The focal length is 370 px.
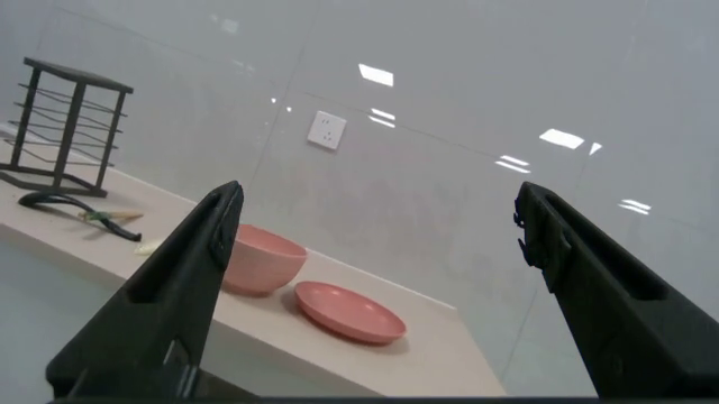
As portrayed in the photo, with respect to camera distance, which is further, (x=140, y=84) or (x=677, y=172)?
(x=140, y=84)

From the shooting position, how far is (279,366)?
0.360 m

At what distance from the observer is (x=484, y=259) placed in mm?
893

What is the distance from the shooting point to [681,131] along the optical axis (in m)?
0.812

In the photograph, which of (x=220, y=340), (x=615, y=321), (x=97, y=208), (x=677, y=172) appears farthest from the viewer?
(x=677, y=172)

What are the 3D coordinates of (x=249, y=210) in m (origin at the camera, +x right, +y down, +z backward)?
(-0.293, 0.017, -1.014)

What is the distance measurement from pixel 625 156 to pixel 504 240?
0.330m

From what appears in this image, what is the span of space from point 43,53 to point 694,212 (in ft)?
5.980

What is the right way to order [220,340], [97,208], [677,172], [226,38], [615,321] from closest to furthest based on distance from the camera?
[615,321], [220,340], [97,208], [677,172], [226,38]

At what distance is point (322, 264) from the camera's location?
2.779 ft

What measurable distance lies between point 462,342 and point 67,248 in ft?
1.915

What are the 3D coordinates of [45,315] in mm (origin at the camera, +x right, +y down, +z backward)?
(-354, 127, -418)

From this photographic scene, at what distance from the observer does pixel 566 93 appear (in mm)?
850

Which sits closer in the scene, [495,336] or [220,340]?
[220,340]

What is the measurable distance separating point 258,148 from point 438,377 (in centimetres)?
76.5

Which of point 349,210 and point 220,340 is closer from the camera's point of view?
point 220,340

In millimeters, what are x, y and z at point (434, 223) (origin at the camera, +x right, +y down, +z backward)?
(194, 49, -914)

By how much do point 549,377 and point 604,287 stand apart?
3.206ft

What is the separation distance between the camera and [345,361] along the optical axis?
0.382 meters

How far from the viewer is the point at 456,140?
897 millimetres

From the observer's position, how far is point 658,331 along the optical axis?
0.066 metres

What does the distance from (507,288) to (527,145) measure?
1.144ft

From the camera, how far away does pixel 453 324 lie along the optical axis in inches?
29.20
